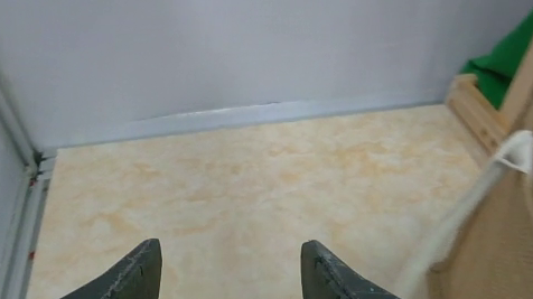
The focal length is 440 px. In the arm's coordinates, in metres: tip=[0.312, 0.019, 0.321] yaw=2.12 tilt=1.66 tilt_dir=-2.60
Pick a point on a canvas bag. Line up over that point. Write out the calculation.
Canvas bag: at (497, 270)
Going straight down, the gripper lands: below the picture
Error right in the picture ≈ 0.156 m
Error up in the picture ≈ 0.069 m
Picture right, in the arm's axes = (cos(yaw), sin(yaw)) = (cos(2.12), sin(2.12)) = (-0.522, 0.853)
Picture up, in the arm's axes = (-sin(yaw), cos(yaw)) = (-0.853, -0.522)
Move = error right × picture right + error up × picture up = 0.156 × (-0.522, 0.853) + 0.069 × (-0.853, -0.522) = (-0.140, 0.097) m
New position = tip + move = (0.312, 0.019) + (-0.140, 0.097) = (0.172, 0.116) m
Length of the move = √((-0.140)² + 0.097²) = 0.170 m
Lined up to begin with (within 0.02 m)? 0.170 ≥ 0.02, so no
